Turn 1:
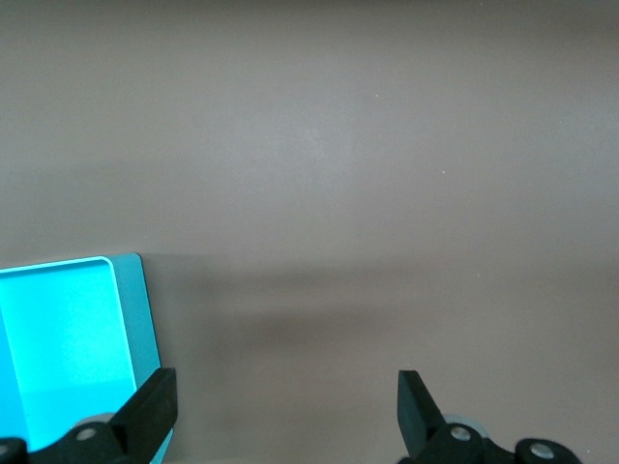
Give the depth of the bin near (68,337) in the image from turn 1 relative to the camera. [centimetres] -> About 57.9 cm.
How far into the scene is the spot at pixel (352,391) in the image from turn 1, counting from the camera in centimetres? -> Roughly 60.3 cm from the viewpoint.
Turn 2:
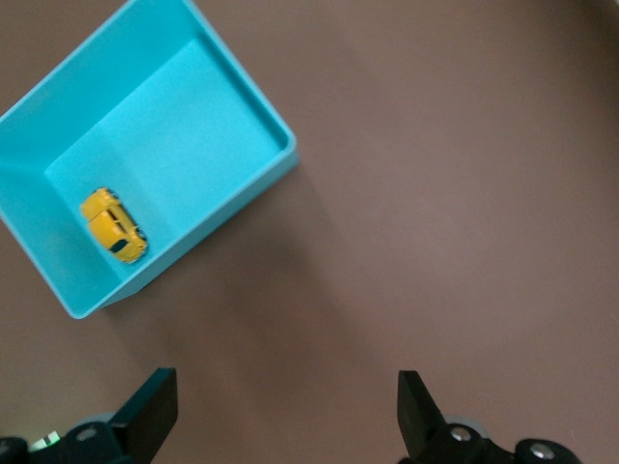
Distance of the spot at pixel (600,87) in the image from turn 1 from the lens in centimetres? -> Approximately 56.9 cm.
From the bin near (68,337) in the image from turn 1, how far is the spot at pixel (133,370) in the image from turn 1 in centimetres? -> That's roughly 16.8 cm.
